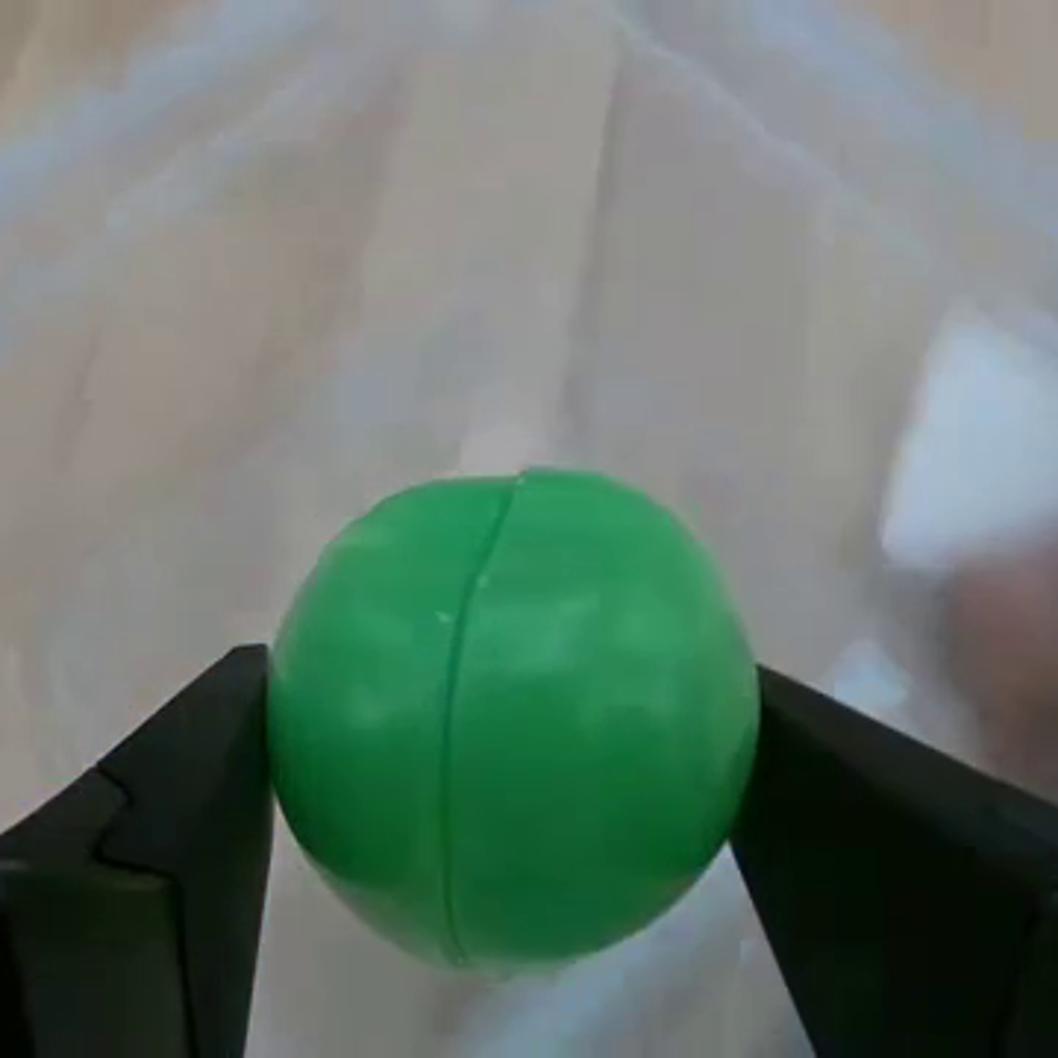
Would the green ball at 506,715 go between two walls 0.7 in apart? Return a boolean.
false
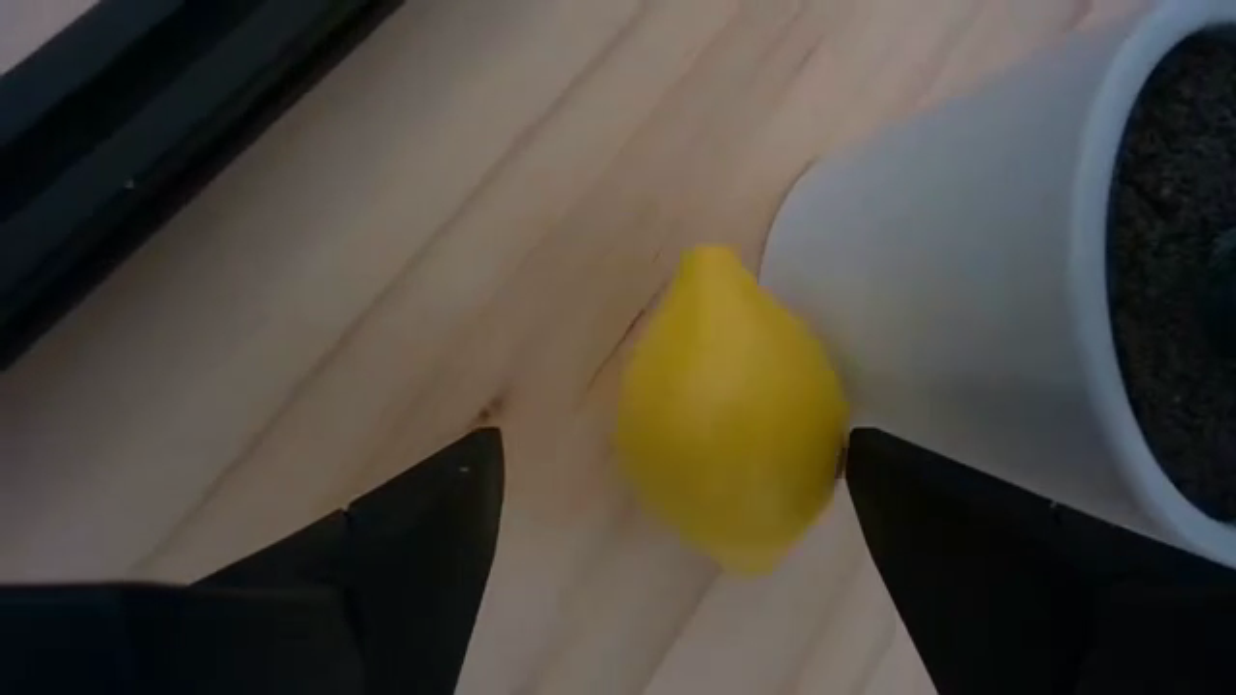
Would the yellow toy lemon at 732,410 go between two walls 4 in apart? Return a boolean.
true
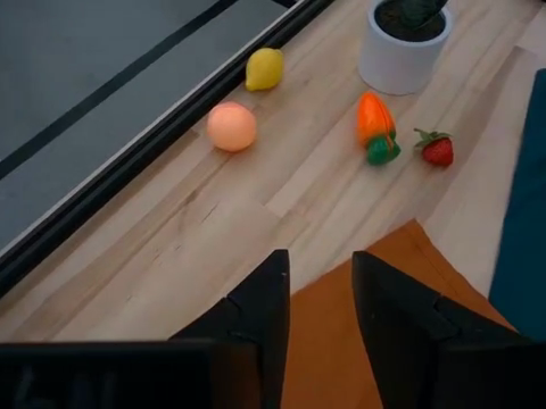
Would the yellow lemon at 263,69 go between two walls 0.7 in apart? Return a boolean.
false
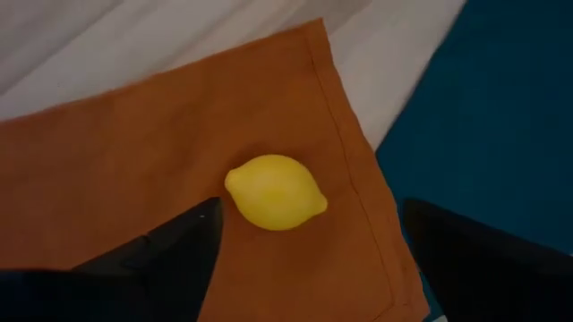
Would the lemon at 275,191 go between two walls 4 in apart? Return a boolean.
true
